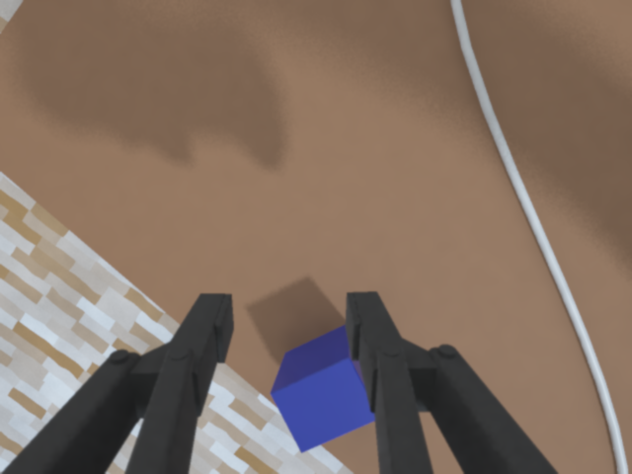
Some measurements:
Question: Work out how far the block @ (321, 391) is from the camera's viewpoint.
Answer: The block @ (321, 391) is at a depth of 20.8 cm.

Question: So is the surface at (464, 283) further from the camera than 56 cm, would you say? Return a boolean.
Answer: false

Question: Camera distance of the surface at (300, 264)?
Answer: Measured from the camera, the surface at (300, 264) is 26.1 cm away.

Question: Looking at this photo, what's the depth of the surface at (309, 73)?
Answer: The depth at the surface at (309, 73) is 25.0 cm.

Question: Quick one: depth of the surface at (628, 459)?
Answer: The depth at the surface at (628, 459) is 25.8 cm.

